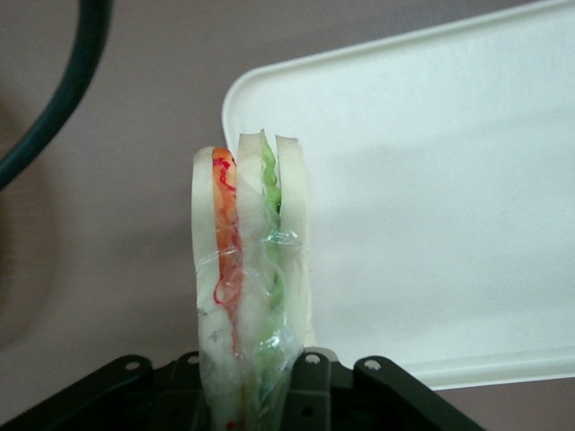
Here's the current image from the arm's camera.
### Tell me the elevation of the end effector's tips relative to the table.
about 118 millimetres

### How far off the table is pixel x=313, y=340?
about 16 millimetres

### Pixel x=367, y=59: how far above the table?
about 0 millimetres

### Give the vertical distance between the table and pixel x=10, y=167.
about 17 millimetres

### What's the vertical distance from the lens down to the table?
about 265 millimetres

